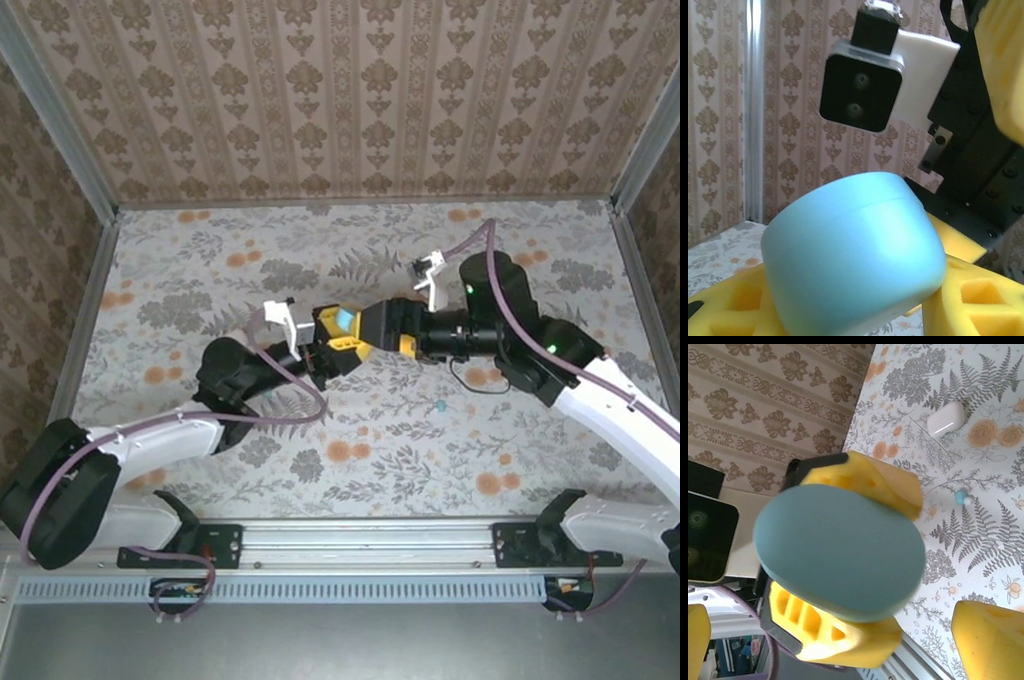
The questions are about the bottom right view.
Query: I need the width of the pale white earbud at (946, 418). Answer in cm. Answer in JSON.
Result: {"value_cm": 4.1}
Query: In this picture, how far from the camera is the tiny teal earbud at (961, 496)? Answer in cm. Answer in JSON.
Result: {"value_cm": 38.8}
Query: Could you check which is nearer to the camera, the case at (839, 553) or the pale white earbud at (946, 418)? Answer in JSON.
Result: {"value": "case"}
